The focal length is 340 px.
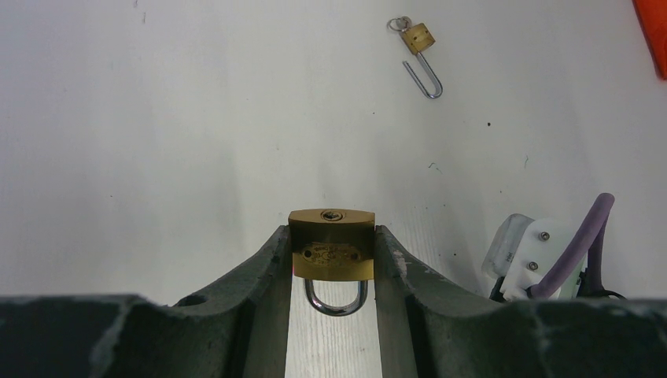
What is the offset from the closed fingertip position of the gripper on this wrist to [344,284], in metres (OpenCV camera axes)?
(0.007, 0.065, 0.152)

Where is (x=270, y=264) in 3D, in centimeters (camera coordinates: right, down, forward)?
(-2.0, 2.2, 10.1)

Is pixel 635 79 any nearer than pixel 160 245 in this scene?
No

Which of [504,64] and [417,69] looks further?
[504,64]

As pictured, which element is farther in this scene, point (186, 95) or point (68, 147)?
point (186, 95)

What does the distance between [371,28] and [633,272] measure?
0.448m

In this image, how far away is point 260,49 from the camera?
318 mm

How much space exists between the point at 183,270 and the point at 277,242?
6.78 inches

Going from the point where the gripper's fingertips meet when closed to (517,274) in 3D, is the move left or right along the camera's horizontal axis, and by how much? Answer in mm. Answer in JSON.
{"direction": "right", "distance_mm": 104}

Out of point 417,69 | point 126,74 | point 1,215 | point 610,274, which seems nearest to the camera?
point 1,215

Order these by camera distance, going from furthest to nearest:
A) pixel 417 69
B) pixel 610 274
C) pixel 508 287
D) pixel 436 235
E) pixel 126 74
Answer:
pixel 610 274 → pixel 417 69 → pixel 436 235 → pixel 126 74 → pixel 508 287

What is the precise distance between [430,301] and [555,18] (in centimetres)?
57.0

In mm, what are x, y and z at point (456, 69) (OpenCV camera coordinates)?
(138, -141, 397)

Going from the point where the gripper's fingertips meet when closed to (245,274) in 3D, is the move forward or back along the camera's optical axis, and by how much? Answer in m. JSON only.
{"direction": "back", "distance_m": 0.056}

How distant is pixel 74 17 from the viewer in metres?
0.268

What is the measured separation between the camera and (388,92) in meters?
0.358

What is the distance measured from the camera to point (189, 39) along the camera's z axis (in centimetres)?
29.7

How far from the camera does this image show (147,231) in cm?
25.7

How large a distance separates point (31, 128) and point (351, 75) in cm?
26.6

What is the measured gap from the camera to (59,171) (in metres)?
0.245

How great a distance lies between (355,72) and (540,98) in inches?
10.22

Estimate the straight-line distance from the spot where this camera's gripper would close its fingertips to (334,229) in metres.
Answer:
0.009

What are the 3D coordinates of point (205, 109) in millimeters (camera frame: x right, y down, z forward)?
(-114, -69, 290)

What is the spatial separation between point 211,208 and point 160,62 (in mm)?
131

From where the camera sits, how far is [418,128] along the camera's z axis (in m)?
0.361

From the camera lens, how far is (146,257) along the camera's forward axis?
253mm

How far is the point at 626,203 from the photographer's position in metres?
0.454
